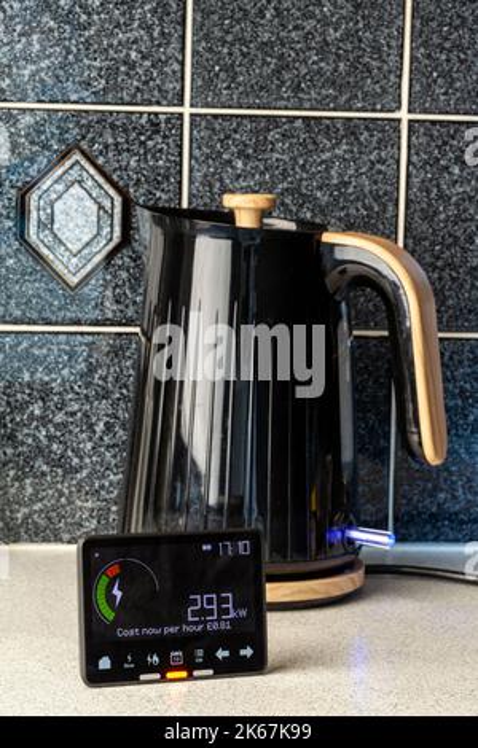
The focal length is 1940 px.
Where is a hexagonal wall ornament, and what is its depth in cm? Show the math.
Pixel: (74, 217)
Opposite edges: (72, 288), (74, 145)
Size in pixels = √((74 − 72)² + (288 − 145)²) = 143 px
True size ≈ 10.0 cm
Depth = focal length × true size / size in pixels = 1940 × 10.0 / 143 = 135.7 cm
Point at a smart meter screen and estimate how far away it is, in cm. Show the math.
Pixel: (171, 607)
Opposite edges: (82, 616), (263, 596)
Size in pixels = √((263 − 82)² + (616 − 596)²) = 182 px
True size ≈ 10.1 cm
Depth = focal length × true size / size in pixels = 1940 × 10.1 / 182 = 107.7 cm
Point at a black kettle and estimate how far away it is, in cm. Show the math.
Pixel: (268, 382)
Opposite edges: (265, 194), (278, 602)
Size in pixels = √((278 − 265)² + (602 − 194)²) = 408 px
True size ≈ 25.0 cm
Depth = focal length × true size / size in pixels = 1940 × 25.0 / 408 = 118.9 cm
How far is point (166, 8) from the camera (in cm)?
133.8
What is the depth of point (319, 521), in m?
1.20
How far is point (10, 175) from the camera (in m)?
1.34
